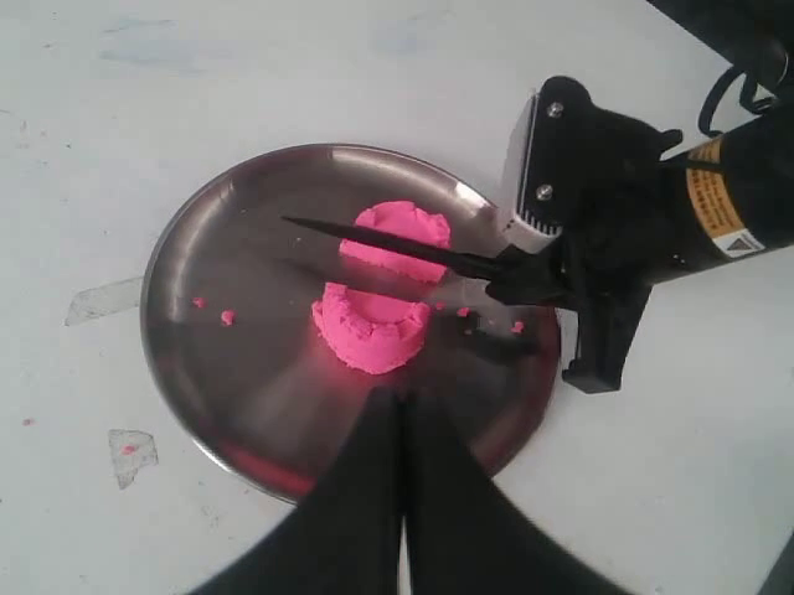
<question>Need the left-right offset of the round steel plate at pixel x=237, y=397 wrt the fingertips. In millimetres, please. No need to be exact. Tell me briefly.</question>
<answer>Roughly 90 mm to the left for the round steel plate at pixel x=237, y=397.</answer>
<question>how much left or right till im lined up with the slim black knife at pixel x=397, y=246
In millimetres, please. No need to be exact. Tell me briefly.</question>
<answer>That's 1 mm to the left.</answer>
<question>Distance from the jaw tips to the slim black knife at pixel x=397, y=246 along the approach axis? In millimetres, please. No need to be exact. Tell me briefly.</question>
<answer>That'd be 222 mm.</answer>
<question>Along the line the hand is pointing, how far ahead of the fingertips does the round steel plate at pixel x=237, y=397 lie? In millimetres, please. No need to be exact. Tell me briefly.</question>
<answer>Around 194 mm to go.</answer>
